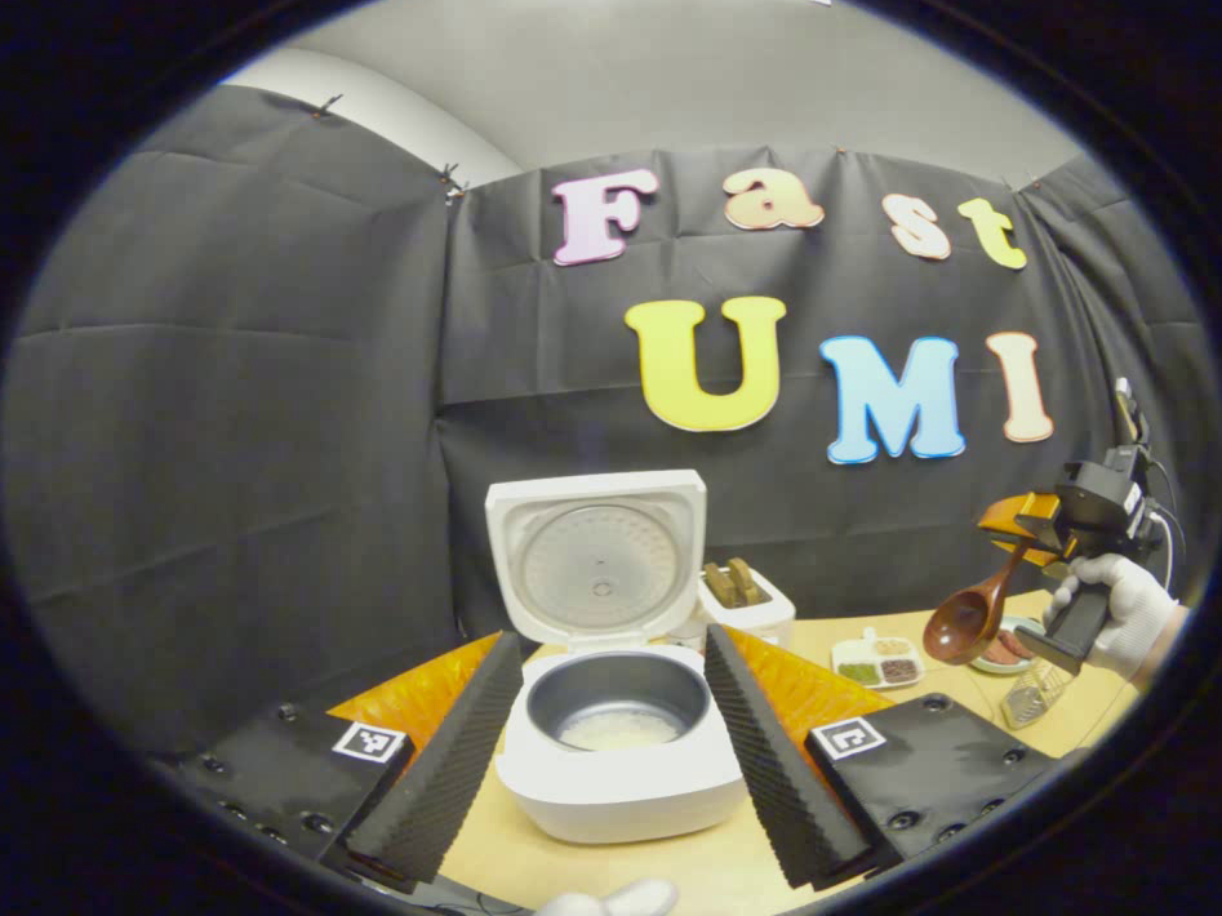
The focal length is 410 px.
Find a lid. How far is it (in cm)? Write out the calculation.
Position in the image: (594, 533)
Endpoints: (496, 569), (701, 551)
Apparent size = sqrt((701 - 496)**2 + (569 - 551)**2) = 206 px
Physical size ~ 26.0 cm
Distance from the camera = focal length * physical size / apparent size = 410 * 26.0 / 206 = 51.7 cm
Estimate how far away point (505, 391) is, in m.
1.032
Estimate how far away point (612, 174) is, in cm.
97.2
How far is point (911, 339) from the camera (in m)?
0.761
